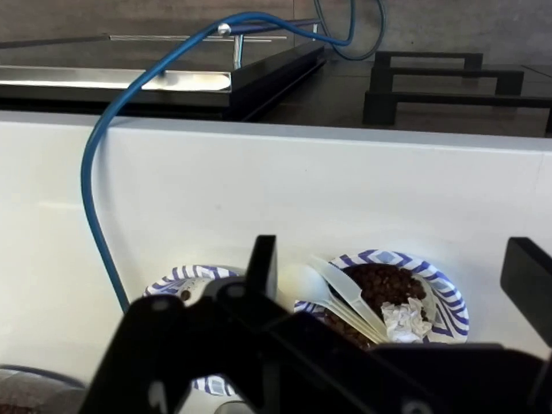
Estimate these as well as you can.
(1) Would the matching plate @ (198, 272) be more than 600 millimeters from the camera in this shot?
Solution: No.
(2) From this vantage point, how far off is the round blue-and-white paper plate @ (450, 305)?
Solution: 336 millimeters.
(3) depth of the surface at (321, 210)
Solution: 364 millimeters.
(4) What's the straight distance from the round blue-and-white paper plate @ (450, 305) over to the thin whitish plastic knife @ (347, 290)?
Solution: 85 millimeters.
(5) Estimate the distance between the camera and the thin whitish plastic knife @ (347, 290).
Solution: 351 millimeters.
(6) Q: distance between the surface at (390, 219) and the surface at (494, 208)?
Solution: 83 millimeters.
